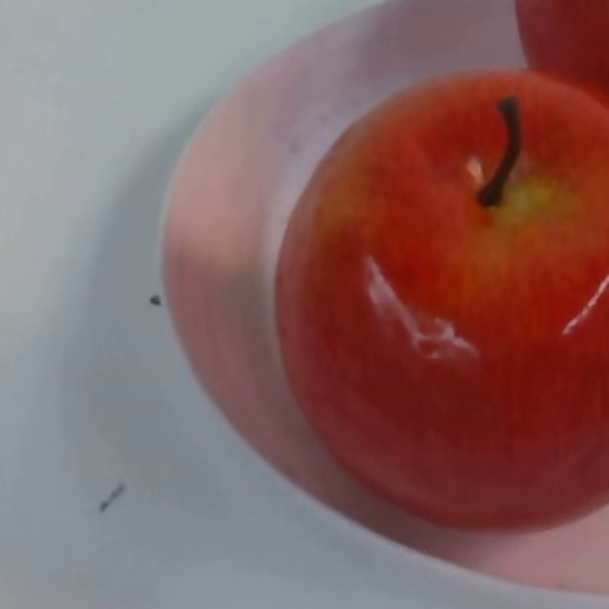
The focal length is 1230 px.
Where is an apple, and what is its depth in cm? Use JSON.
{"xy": [502, 290], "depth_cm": 18.8}
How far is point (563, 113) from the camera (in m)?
0.207
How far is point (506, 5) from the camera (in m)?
0.333
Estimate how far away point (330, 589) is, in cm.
22.6
